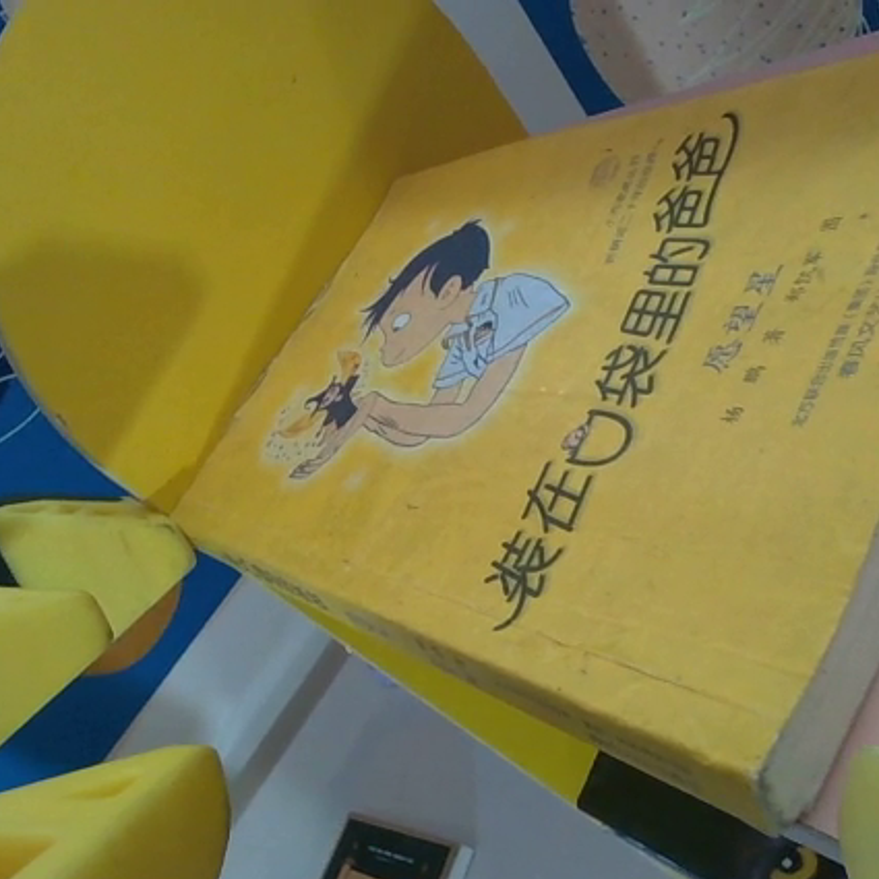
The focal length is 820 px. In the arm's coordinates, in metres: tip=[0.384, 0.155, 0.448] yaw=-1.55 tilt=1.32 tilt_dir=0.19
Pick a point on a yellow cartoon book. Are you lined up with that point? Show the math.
Yellow cartoon book: pixel (617, 425)
Spot straight below the gripper: (598, 834)
Error right in the picture: about 0.010 m
Error up in the picture: about 0.071 m
Picture right, in the arm's axes = (cos(yaw), sin(yaw)) = (cos(-1.55), sin(-1.55)) = (0.021, -1.000)
Picture up, in the arm's axes = (-sin(yaw), cos(yaw)) = (1.000, 0.021)
Move = error right * picture right + error up * picture up = 0.010 * (0.021, -1.000) + 0.071 * (1.000, 0.021) = (0.071, -0.009) m
Target = tip + move = (0.384, 0.155) + (0.071, -0.009) = (0.455, 0.146) m
Distance to move = sqrt(0.071^2 + (-0.009)^2) = 0.072 m
Lined up (within 0.02 m)? 0.072 >= 0.02, so no
